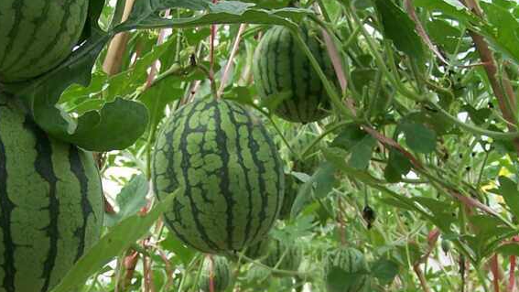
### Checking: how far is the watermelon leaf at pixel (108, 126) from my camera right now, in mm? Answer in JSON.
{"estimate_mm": 1012}

